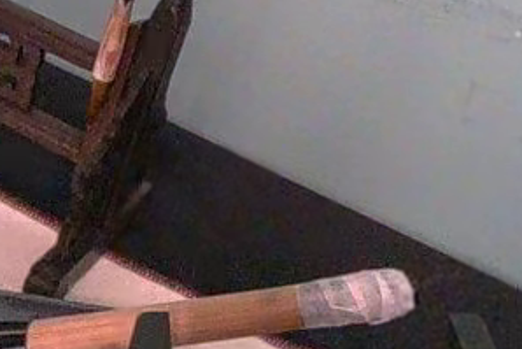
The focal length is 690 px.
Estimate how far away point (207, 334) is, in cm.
20.3
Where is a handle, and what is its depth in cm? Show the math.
Location: (370, 295)
Opposite edges: (27, 340), (413, 292)
Apparent span = √((413 − 27)² + (340 − 292)²) = 389 px
Physical span ≈ 11.4 cm
Depth = focal length × physical span / apparent span = 690 × 11.4 / 389 = 20.2 cm
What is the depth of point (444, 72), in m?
0.433
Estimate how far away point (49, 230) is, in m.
0.347
